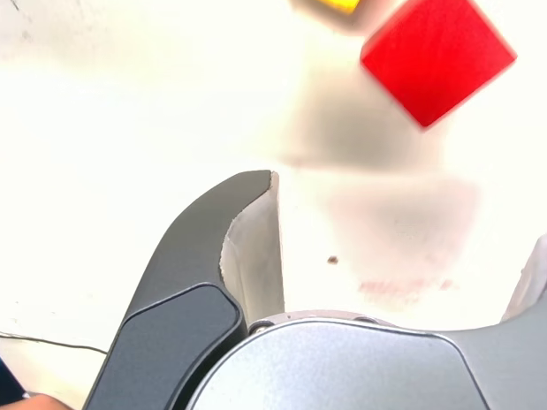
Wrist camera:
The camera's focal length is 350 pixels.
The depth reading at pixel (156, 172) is 0.24 metres.
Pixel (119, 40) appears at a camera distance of 0.20 metres.
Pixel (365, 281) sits 0.25 metres from the camera.
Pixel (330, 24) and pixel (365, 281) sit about 0.17 metres from each other.
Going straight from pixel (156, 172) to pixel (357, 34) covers 0.16 metres.
